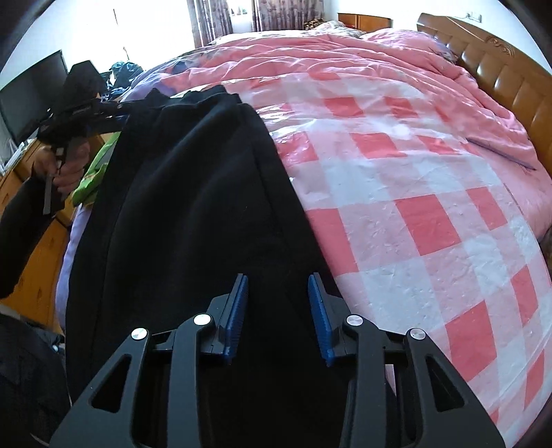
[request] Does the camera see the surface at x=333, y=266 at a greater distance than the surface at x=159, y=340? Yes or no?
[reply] yes
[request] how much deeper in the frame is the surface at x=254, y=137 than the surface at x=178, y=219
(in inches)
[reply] 2 inches
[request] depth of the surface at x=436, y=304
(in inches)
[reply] 4 inches
